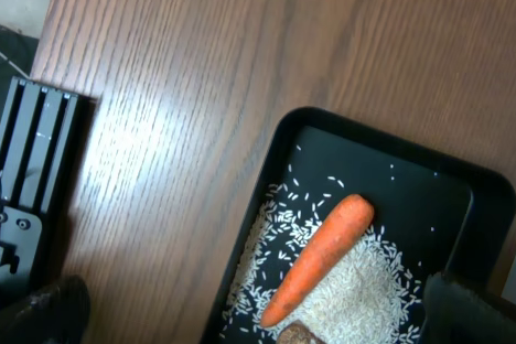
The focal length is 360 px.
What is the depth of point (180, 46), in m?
0.30
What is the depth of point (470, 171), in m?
0.28
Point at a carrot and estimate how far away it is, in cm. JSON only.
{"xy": [339, 233], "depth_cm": 27.7}
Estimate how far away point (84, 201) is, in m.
0.31
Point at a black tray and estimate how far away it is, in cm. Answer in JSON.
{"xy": [444, 202], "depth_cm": 29.8}
